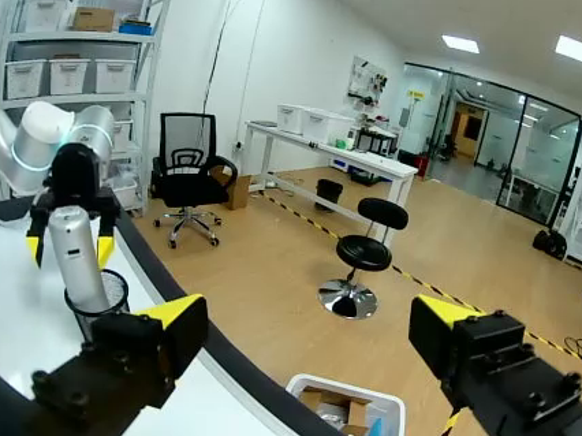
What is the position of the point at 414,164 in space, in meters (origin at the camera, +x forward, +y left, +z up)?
(5.009, -2.329, 0.981)

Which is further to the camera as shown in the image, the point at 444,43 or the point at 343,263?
the point at 444,43

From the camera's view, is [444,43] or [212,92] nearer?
[212,92]

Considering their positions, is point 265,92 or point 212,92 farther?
point 265,92

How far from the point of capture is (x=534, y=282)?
2.118 metres

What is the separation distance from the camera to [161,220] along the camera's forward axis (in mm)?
2143

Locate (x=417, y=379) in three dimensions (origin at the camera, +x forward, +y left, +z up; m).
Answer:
(1.189, -0.621, -0.829)

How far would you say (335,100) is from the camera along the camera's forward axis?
3983 millimetres

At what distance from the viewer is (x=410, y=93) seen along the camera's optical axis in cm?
514.7

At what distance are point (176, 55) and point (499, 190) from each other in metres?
5.864

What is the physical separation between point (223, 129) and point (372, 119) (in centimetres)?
310.4

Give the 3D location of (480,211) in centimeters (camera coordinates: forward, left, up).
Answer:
(402.7, -312.0, 5.9)

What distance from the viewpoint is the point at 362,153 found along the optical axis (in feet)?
6.934

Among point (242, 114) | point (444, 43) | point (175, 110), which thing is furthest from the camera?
point (444, 43)

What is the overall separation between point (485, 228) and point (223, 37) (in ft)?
13.101

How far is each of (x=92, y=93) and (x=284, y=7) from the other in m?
2.321

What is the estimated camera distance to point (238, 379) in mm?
329

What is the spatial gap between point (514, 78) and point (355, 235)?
216.87 inches

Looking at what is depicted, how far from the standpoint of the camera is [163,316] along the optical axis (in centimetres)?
7.9

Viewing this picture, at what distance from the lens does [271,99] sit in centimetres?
309.5

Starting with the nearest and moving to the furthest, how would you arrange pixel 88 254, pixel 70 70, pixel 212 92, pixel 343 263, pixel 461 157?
pixel 88 254 < pixel 70 70 < pixel 343 263 < pixel 212 92 < pixel 461 157

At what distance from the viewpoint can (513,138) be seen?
4.330 meters

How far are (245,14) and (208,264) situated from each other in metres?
2.404
